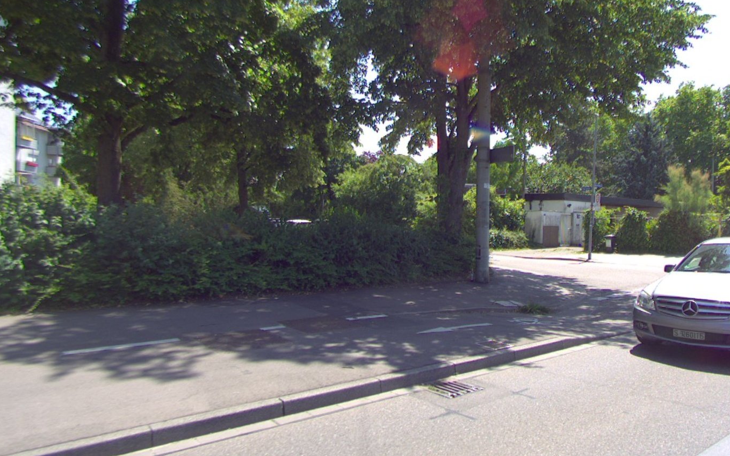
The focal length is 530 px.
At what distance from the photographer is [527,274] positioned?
1542 cm

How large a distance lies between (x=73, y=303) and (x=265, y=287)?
9.17 ft

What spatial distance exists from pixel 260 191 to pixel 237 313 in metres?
19.0

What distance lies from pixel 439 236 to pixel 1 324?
9.66m

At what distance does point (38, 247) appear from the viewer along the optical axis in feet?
26.4

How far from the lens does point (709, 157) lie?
67.1 meters

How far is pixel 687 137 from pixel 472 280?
72359 mm

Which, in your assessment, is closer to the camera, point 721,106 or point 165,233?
point 165,233

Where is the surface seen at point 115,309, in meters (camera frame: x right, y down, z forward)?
(-3.60, 1.14, 8.01)

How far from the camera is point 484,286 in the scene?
12237 millimetres

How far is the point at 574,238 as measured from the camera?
1326 inches

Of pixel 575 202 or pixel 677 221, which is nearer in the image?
pixel 677 221

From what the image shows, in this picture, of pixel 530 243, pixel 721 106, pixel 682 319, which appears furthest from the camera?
pixel 721 106

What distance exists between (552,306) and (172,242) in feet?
23.2

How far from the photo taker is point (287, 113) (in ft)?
47.7

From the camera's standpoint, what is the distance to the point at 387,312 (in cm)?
825

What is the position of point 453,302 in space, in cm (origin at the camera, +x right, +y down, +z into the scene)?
(164, 131, 969)

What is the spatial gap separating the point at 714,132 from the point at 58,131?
75.2 m

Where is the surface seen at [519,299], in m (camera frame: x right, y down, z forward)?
(3.22, 1.45, 10.91)

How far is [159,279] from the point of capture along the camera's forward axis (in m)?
8.55

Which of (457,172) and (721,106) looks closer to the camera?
(457,172)

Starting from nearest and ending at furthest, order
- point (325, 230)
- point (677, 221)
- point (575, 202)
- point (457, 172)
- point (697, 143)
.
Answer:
point (325, 230) < point (457, 172) < point (677, 221) < point (575, 202) < point (697, 143)

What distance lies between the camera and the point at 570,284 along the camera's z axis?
45.4 ft
